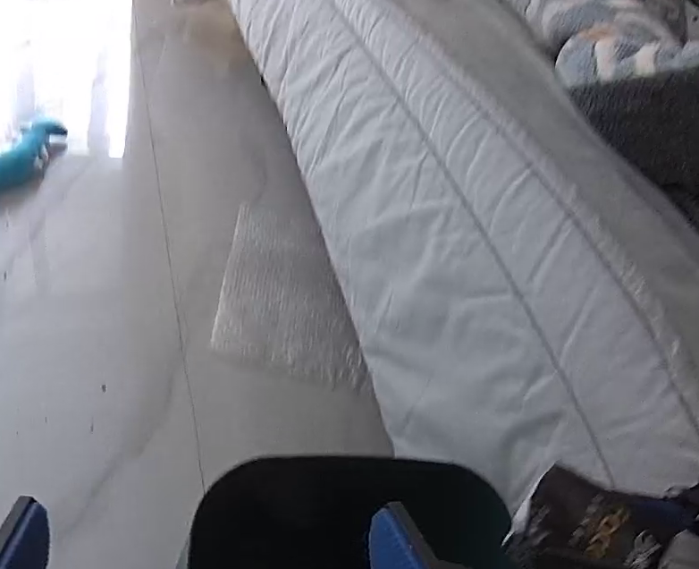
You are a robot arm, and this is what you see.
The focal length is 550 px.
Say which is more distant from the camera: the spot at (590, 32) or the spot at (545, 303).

That would be the spot at (590, 32).

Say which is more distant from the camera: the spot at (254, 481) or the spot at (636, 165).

That would be the spot at (636, 165).

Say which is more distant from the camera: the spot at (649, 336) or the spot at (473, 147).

That would be the spot at (473, 147).

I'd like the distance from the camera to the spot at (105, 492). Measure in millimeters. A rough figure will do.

About 507 mm.

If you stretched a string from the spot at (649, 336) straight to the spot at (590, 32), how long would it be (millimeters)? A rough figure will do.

That's roughly 287 mm.

